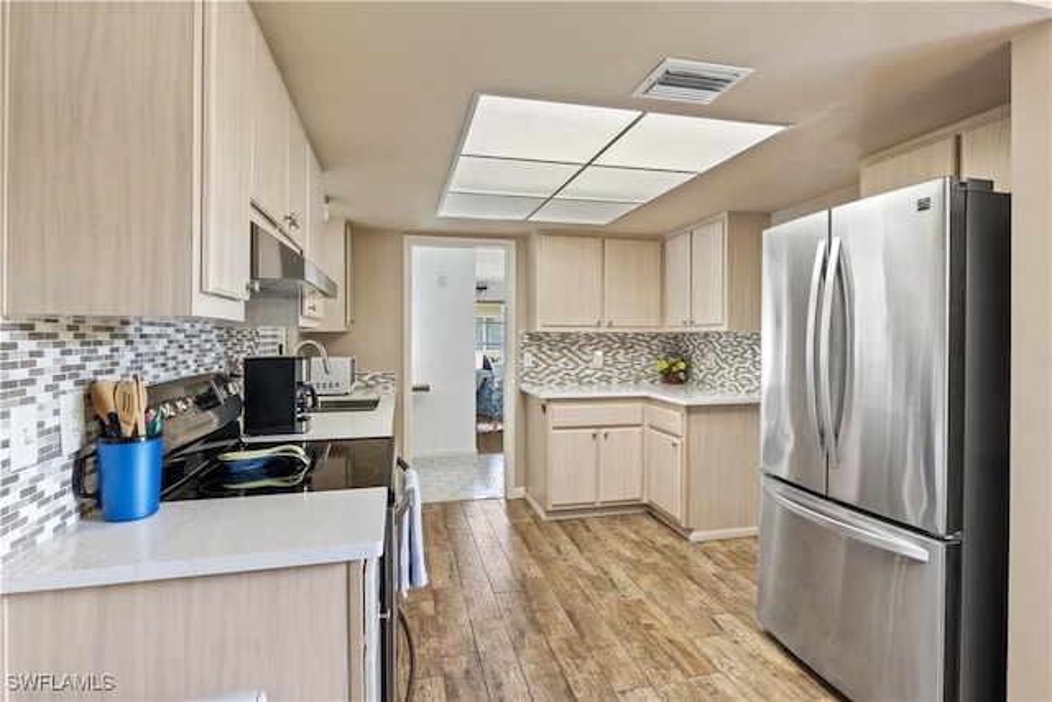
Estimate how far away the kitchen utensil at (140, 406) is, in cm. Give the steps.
Edges: (138, 374), (143, 437)
Physical span ~ 14.1 cm
Apparent span = sqrt((143 - 138)**2 + (437 - 374)**2) = 63 px
Focal length ~ 570 px
Depth = focal length * physical span / apparent span = 570 * 14.1 / 63 = 127.6 cm
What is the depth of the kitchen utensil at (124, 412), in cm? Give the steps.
Edges: (125, 379), (126, 437)
Physical span ~ 12.8 cm
Apparent span = sqrt((126 - 125)**2 + (437 - 379)**2) = 58 px
Depth = focal length * physical span / apparent span = 570 * 12.8 / 58 = 125.8 cm
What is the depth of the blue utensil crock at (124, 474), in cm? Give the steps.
Edges: (75, 480), (161, 480)
Physical span ~ 19.2 cm
Apparent span = 161 - 75 = 86 px
Depth = focal length * physical span / apparent span = 570 * 19.2 / 86 = 127.3 cm
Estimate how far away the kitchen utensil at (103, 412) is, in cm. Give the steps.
Edges: (101, 379), (108, 438)
Physical span ~ 13.1 cm
Apparent span = sqrt((108 - 101)**2 + (438 - 379)**2) = 59 px
Depth = focal length * physical span / apparent span = 570 * 13.1 / 59 = 126.6 cm
